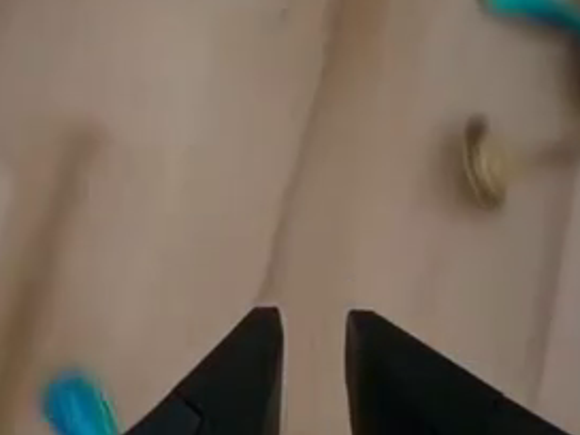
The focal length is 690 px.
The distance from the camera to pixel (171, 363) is 23.5 centimetres.
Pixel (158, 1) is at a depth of 25.0 centimetres.
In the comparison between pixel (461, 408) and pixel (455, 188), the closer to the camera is pixel (461, 408).
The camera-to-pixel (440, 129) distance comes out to 29.8 centimetres.
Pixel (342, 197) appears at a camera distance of 27.3 centimetres.
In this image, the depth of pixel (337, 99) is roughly 27.8 centimetres.
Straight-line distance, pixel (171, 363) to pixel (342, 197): 9.2 centimetres.
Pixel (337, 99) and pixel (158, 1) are 7.9 centimetres apart.
